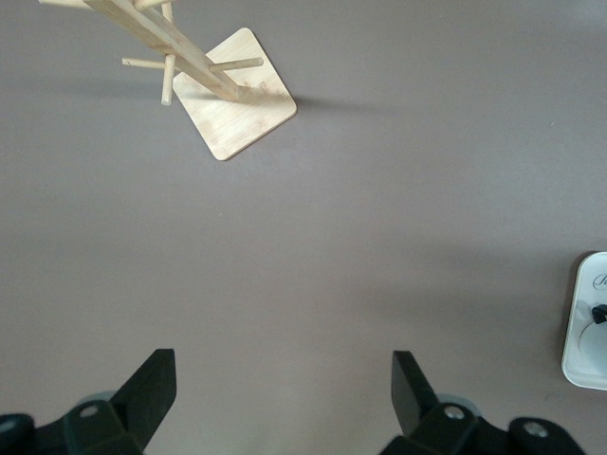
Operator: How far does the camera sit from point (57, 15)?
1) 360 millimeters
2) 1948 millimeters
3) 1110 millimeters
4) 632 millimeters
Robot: 4)
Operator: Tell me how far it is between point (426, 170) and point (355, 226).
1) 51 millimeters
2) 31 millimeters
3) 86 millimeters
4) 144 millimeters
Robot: 4)
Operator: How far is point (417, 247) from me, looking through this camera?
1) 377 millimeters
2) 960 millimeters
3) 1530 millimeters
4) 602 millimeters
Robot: 4)
